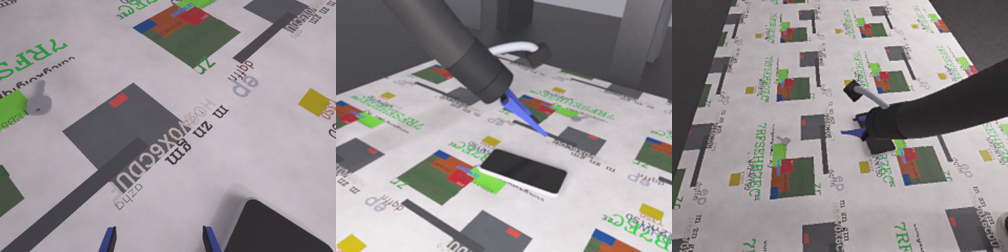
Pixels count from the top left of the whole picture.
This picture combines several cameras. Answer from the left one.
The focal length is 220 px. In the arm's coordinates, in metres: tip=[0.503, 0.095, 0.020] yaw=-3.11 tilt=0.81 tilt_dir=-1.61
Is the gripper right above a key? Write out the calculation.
Key: at (39, 102)
Spot straight below the gripper: (154, 240)
Offset right in the image ≈ -0.117 m
Offset up in the image ≈ 0.124 m
Image right, in the arm's axes = (cos(yaw), sin(yaw)) = (cos(-3.11), sin(-3.11)) = (-1.000, -0.032)
Image up, in the arm's axes = (-sin(yaw), cos(yaw)) = (0.032, -1.000)
Move = offset right * image right + offset up * image up = -0.117 * (-1.000, -0.032) + 0.124 * (0.032, -1.000) = (0.121, -0.120) m
Target = tip + move = (0.503, 0.095) + (0.121, -0.120) = (0.624, -0.025) m
Length of the move = sqrt(0.121^2 + (-0.120)^2) = 0.170 m
Lined up (within 0.02 m)? 0.170 >= 0.02, so no
